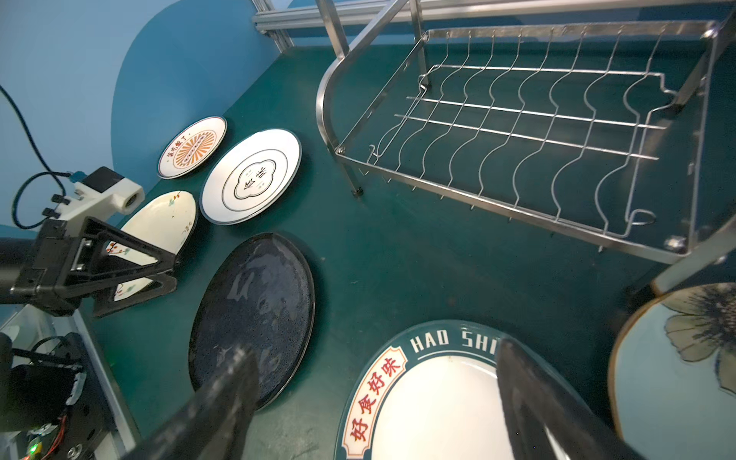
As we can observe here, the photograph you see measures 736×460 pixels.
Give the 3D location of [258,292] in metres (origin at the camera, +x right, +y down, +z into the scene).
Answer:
(-0.148, 0.097, 0.348)

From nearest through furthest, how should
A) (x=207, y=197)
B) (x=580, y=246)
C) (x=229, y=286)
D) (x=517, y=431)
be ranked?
(x=517, y=431), (x=580, y=246), (x=229, y=286), (x=207, y=197)

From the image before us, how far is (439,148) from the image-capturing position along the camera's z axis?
37.3 centimetres

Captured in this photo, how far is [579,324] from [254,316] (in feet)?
1.144

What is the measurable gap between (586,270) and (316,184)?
0.353 m

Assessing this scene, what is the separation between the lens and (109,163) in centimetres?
54.1

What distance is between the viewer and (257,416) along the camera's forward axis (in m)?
0.270

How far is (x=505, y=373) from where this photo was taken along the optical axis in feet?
0.279

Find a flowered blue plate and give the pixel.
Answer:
[677,370]

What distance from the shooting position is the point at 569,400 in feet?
0.222

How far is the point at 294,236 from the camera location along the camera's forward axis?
1.248 ft

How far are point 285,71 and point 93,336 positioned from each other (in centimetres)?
63.6

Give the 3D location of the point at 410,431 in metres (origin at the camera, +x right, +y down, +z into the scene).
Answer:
(0.036, 0.172, 0.220)

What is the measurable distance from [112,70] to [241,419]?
714mm

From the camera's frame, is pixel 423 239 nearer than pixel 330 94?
No

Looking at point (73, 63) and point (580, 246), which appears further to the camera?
point (73, 63)

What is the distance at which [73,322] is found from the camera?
0.427 meters

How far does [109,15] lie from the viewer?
48.5 cm
